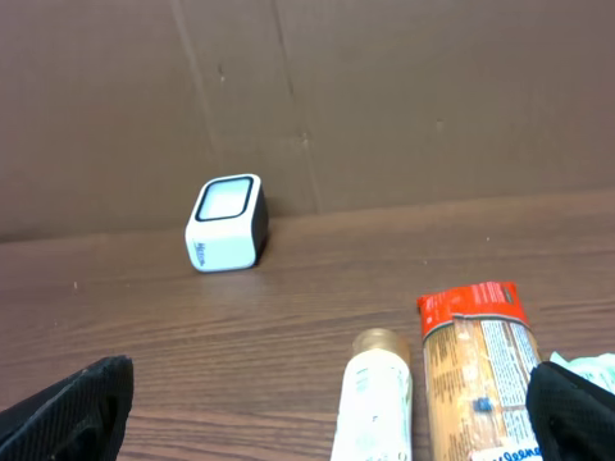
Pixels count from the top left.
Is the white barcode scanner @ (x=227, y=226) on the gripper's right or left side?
left
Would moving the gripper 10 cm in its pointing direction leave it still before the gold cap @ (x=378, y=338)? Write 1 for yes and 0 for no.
1
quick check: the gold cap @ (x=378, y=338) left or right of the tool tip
right
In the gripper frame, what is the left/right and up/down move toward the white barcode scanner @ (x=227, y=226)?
13.3 cm left / 14.3 cm down
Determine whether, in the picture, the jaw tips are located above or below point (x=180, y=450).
above
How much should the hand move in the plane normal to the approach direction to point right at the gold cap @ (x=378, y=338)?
3.4 cm right / 12.8 cm down
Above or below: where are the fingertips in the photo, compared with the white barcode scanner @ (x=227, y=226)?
below
